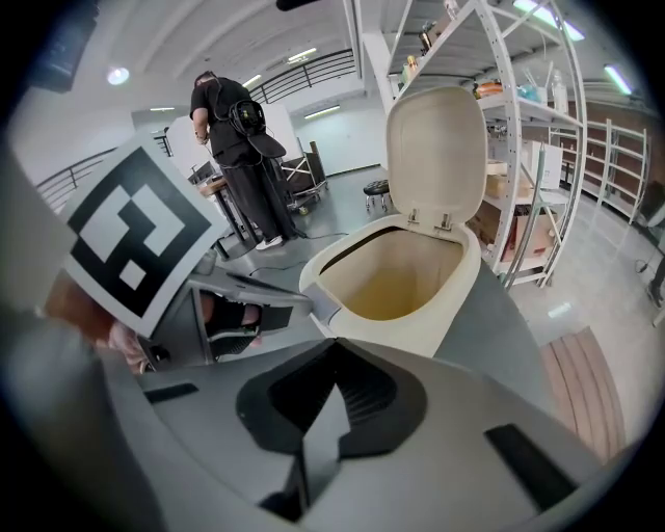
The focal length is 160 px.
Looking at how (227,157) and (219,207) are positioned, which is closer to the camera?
(227,157)

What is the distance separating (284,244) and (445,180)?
4.400 ft

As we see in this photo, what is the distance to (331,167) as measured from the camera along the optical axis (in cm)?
485.5

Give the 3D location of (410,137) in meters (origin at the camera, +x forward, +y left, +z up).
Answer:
(0.221, -0.138, 0.221)

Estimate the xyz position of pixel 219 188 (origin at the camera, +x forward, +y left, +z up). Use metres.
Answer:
(1.166, 1.030, 0.661)

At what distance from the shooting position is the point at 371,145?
4.22 metres

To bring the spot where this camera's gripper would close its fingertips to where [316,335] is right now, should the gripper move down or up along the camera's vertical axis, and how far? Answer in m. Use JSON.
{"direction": "down", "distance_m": 0.246}

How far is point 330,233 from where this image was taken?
1299 millimetres

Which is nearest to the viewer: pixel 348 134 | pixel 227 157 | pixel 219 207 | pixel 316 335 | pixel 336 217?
pixel 316 335

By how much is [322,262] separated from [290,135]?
343.7 cm

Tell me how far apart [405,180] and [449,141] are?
107 millimetres

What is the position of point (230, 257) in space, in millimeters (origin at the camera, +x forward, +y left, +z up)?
(1585, 1165, 50)

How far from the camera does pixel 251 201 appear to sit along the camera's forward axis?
42.03 inches

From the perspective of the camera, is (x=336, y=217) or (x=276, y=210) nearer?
(x=276, y=210)

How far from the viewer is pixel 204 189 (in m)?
1.01

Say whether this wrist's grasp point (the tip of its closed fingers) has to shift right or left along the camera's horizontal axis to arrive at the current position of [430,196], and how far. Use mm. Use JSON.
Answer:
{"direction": "right", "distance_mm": 185}

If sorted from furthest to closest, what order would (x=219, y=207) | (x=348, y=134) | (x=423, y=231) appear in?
1. (x=348, y=134)
2. (x=219, y=207)
3. (x=423, y=231)

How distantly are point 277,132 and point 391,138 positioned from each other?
3.35m

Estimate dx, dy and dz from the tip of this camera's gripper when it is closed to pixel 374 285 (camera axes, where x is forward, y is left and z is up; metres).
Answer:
(0.291, -0.113, -0.008)

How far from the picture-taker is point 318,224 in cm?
154.2

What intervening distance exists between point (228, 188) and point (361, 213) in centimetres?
131.2

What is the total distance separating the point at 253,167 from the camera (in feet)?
3.16

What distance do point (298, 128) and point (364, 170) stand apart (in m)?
2.63

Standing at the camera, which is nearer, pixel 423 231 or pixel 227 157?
pixel 423 231

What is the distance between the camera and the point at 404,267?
38.3 centimetres

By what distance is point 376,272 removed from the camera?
0.39 meters

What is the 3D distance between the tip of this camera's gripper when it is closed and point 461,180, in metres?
0.29
